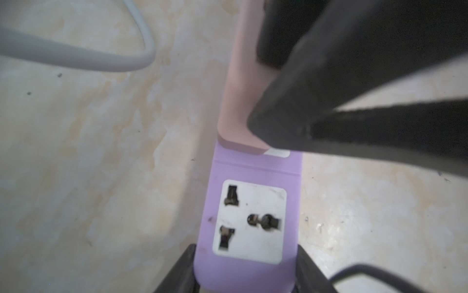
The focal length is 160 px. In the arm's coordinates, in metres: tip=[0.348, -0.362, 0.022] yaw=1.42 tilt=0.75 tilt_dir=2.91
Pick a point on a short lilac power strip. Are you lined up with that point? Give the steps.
Short lilac power strip: at (225, 274)
Going straight down, the gripper lands at: (236, 242)
Gap right in the picture ≈ -0.007 m
Gap up in the picture ≈ -0.005 m
Picture right, in the arm's axes = (cos(yaw), sin(yaw)) = (cos(1.42), sin(1.42)) = (0.150, 0.989)
Picture up, in the arm's axes = (-sin(yaw), cos(yaw)) = (-0.989, 0.150)
Move = gap right * picture right + gap up * picture up = -0.007 * (0.150, 0.989) + (-0.005) * (-0.989, 0.150) = (0.004, -0.008) m
New position = tip + move = (0.348, -0.362) + (0.004, -0.008) = (0.352, -0.370) m
Distance to move = sqrt(0.004^2 + (-0.008)^2) = 0.009 m
Lined up (within 0.02 m)? 0.009 < 0.02, so yes
